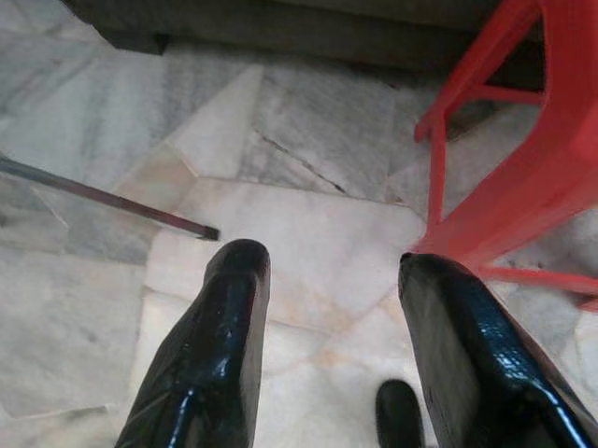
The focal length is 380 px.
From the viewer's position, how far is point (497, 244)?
1.464 feet

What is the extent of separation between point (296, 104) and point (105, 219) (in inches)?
17.89

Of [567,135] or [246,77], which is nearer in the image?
[567,135]

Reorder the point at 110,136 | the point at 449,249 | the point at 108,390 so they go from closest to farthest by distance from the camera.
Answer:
1. the point at 449,249
2. the point at 108,390
3. the point at 110,136

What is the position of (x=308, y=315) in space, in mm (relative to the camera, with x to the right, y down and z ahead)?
(11, 158, 667)

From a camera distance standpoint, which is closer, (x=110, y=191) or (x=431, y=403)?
(x=431, y=403)

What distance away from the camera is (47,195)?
30.55 inches

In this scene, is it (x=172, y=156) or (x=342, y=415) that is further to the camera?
(x=172, y=156)

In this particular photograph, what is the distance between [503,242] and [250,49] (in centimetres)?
69.2

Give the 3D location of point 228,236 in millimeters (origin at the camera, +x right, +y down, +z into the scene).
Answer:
(-139, 23, 720)

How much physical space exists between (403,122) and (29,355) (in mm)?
827

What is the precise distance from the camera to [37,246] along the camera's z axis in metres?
0.739

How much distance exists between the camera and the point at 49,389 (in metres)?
0.654

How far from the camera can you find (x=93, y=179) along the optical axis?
2.568 ft

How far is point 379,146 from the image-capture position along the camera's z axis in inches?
30.25

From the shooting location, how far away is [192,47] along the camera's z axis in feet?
2.865

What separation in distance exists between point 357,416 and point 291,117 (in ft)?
1.899

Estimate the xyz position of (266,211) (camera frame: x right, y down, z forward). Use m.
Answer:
(-0.068, -0.025, 0.733)

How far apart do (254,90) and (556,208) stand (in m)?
0.652

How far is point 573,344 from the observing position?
63.5 centimetres

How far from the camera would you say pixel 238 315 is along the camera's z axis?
65mm

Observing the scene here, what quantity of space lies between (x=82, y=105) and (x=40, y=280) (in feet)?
1.278

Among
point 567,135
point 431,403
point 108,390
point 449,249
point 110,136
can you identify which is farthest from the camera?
point 110,136
